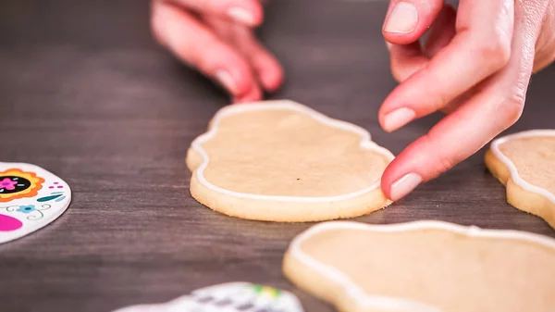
> Can you tell how far the partially visible cookie at (287,164) is from the camera?
Around 12.7 in
